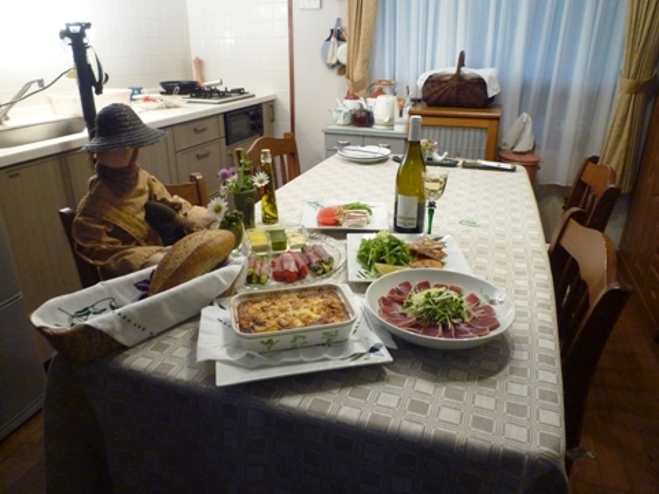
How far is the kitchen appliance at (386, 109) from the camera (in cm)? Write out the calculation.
Edges: (384, 94), (384, 128)
Real span ≈ 20.0 cm
Apparent span = 128 − 94 = 34 px
Focal length ≈ 480 px
Depth = focal length × real span / apparent span = 480 × 20.0 / 34 = 282.4 cm
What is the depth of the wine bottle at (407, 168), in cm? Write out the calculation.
Edges: (414, 115), (408, 233)
Real span ≈ 31.3 cm
Apparent span = √((414 − 408)² + (233 − 115)²) = 118 px
Depth = focal length × real span / apparent span = 480 × 31.3 / 118 = 127.3 cm
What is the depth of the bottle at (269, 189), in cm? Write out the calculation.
Edges: (263, 149), (270, 224)
Real span ≈ 21.0 cm
Apparent span = √((270 − 263)² + (224 − 149)²) = 75 px
Depth = focal length × real span / apparent span = 480 × 21.0 / 75 = 134.4 cm
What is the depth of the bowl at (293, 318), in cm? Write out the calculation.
Edges: (231, 326), (356, 312)
Real span ≈ 21.2 cm
Apparent span = √((356 − 231)² + (326 − 312)²) = 126 px
Depth = focal length × real span / apparent span = 480 × 21.2 / 126 = 80.8 cm
